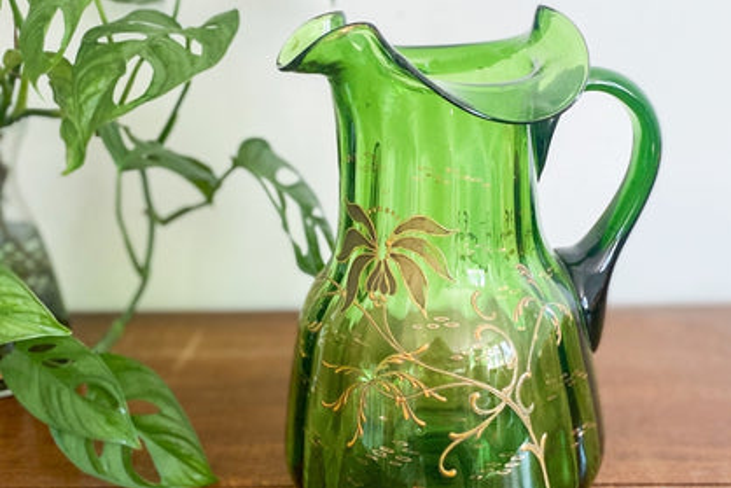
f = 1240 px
the glass handle end-to-end length - 11cm
